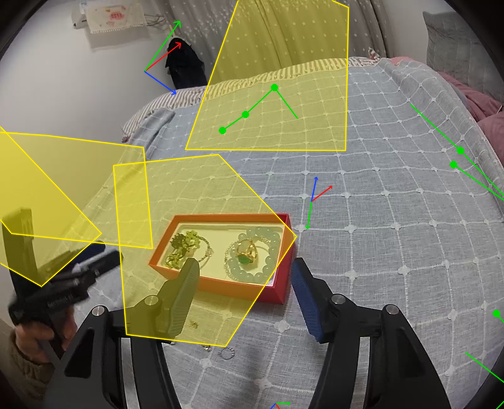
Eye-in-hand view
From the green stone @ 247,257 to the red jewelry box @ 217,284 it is 46 millimetres.
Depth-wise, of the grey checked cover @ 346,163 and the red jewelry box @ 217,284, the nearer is the red jewelry box.
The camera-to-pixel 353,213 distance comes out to 254 millimetres.
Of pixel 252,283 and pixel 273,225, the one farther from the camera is pixel 273,225.
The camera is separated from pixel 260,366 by 154 millimetres.
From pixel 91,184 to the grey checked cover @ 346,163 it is 1762 millimetres.
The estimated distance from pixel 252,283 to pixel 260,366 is 95 millimetres.
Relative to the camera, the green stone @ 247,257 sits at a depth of 208 millimetres.
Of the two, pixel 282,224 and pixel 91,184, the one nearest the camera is pixel 282,224.
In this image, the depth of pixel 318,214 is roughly 280 millimetres.
